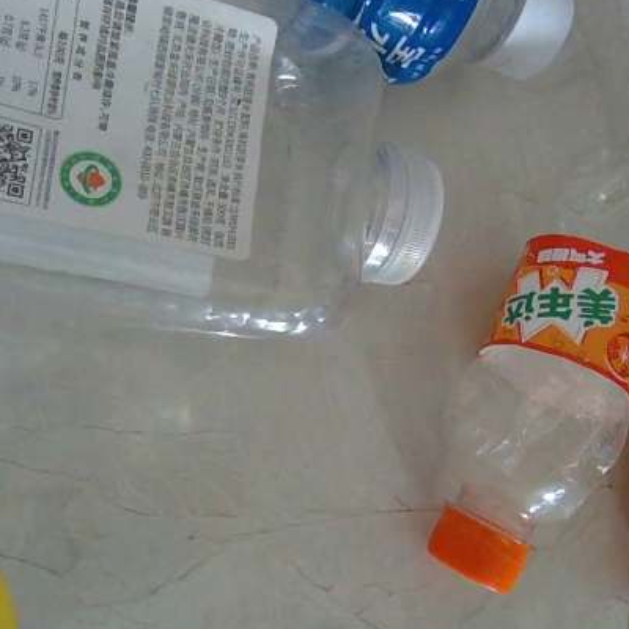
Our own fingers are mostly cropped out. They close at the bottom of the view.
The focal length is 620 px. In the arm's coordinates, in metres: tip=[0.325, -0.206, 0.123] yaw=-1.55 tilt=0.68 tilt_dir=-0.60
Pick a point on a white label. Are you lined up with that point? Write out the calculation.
White label: at (102, 112)
Going straight down, the gripper lands at: (175, 513)
Error right in the picture ≈ -0.028 m
Error up in the picture ≈ 0.095 m
Picture right, in the arm's axes = (cos(yaw), sin(yaw)) = (cos(-1.55), sin(-1.55)) = (0.021, -1.000)
Picture up, in the arm's axes = (-sin(yaw), cos(yaw)) = (1.000, 0.021)
Move = error right · picture right + error up · picture up = -0.028 · (0.021, -1.000) + 0.095 · (1.000, 0.021) = (0.094, 0.030) m
New position = tip + move = (0.325, -0.206) + (0.094, 0.030) = (0.419, -0.176) m
Distance to move = √(0.094² + 0.030²) = 0.099 m
Lined up (within 0.02 m)? 0.099 ≥ 0.02, so no
